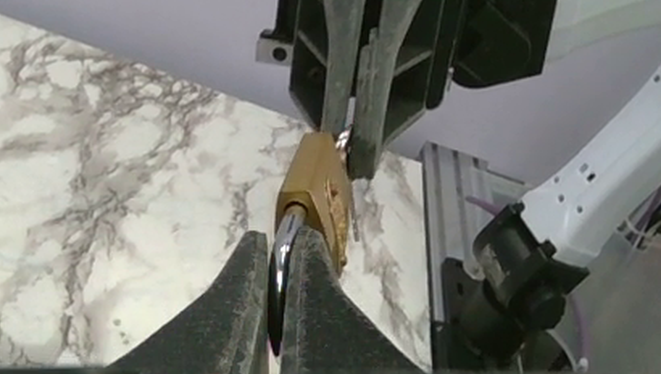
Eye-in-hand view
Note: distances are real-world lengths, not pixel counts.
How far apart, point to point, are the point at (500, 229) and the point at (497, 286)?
Approximately 4.8 centimeters.

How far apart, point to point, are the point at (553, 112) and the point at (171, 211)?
Approximately 49.0 centimeters.

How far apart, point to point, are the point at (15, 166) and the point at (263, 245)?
Approximately 57.4 centimeters.

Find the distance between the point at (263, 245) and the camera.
That's 13.1 centimeters.

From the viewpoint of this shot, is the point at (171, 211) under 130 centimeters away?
yes

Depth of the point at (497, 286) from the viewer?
Its depth is about 60.2 centimeters.

